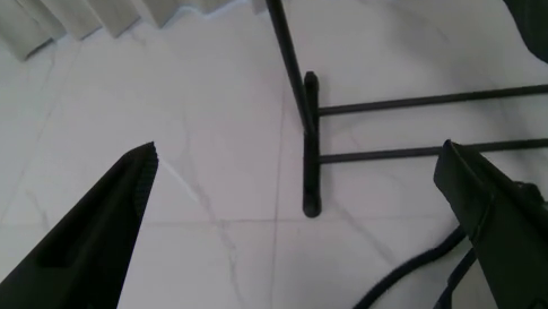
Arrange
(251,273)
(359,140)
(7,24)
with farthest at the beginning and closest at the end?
(7,24)
(359,140)
(251,273)

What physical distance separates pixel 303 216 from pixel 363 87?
381mm

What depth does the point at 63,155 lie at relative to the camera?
1.065 m

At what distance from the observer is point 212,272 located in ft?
2.593

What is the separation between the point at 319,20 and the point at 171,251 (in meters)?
0.786

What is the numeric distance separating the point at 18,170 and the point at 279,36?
92.6 centimetres

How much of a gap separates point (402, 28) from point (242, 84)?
474 mm

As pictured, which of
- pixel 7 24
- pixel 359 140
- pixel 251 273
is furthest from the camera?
pixel 7 24

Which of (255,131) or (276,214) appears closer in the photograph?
(276,214)

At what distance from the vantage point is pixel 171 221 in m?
0.876

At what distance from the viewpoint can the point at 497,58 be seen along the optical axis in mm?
916

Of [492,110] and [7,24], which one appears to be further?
[7,24]

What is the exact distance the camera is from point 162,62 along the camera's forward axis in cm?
118.8

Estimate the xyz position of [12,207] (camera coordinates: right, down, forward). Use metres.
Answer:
(-0.729, 0.149, 1.003)

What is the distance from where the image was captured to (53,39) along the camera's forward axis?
1.368 metres

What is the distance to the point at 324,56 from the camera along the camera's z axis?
1.048 m

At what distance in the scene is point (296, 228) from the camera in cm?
80.3

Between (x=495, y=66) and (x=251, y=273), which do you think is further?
(x=495, y=66)

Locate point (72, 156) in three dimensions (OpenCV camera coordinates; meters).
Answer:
(-0.584, 0.007, 1.055)

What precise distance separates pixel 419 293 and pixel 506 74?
1.874 feet

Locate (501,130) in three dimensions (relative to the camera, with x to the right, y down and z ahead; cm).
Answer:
(50.0, -5.2, 81.5)

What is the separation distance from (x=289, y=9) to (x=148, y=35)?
19.54 inches

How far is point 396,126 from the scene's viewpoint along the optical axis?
0.880 m
